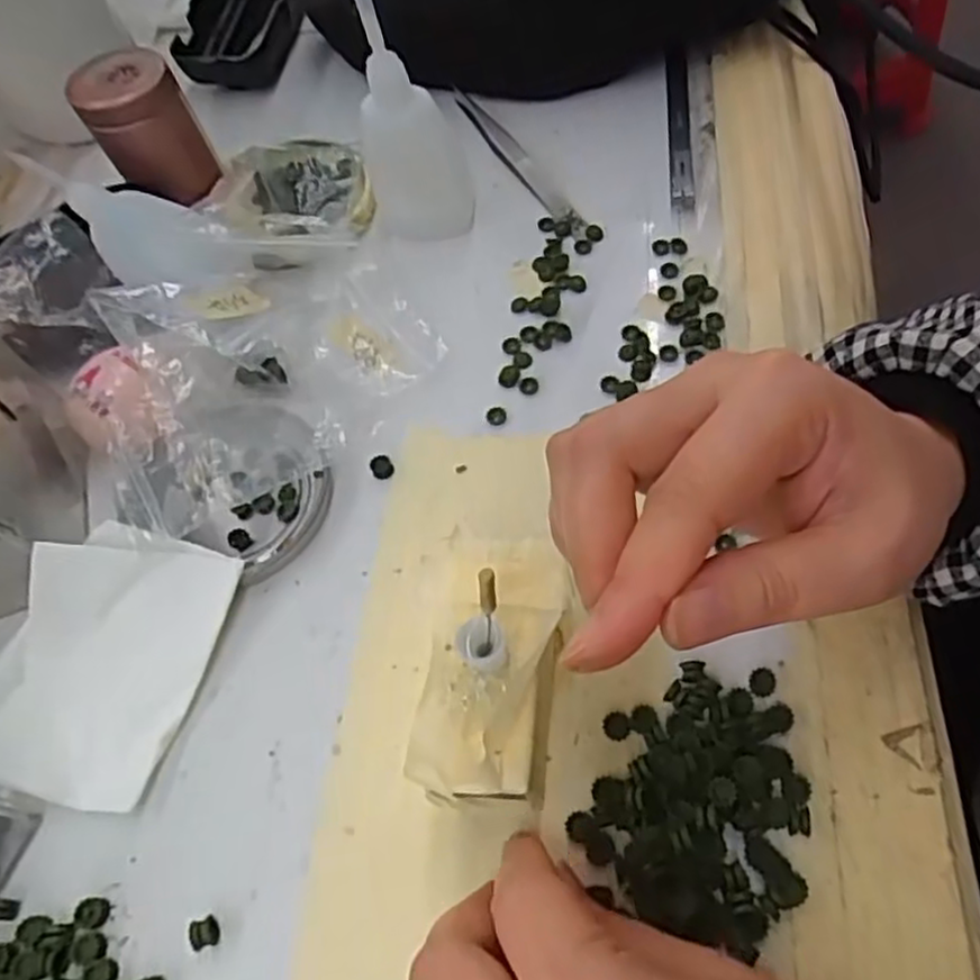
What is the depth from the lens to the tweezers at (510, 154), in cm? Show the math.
Edges: (455, 91), (564, 213)
True size parallel to the image plane ≈ 8.3 cm
Apparent size = √((564 - 455)² + (213 - 91)²) = 164 px
Focal length ≈ 790 px
Distance = focal length × true size / apparent size = 790 × 8.3 / 164 = 40.0 cm
